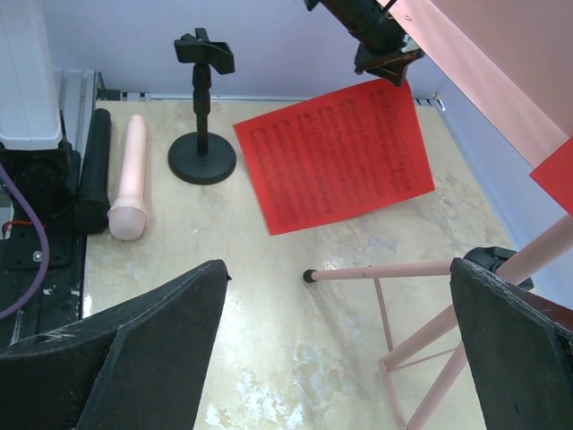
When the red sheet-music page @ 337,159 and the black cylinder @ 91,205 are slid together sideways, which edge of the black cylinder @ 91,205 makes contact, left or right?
Right

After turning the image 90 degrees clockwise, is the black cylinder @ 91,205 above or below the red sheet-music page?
Above

